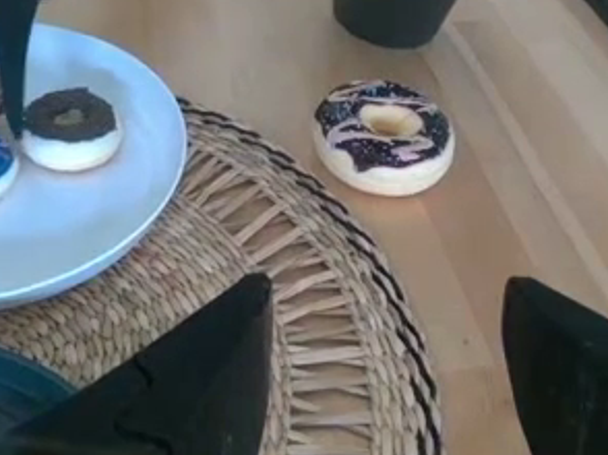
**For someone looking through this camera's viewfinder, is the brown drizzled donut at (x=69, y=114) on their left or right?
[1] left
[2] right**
1

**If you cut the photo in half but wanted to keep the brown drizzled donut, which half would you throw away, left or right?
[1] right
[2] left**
1

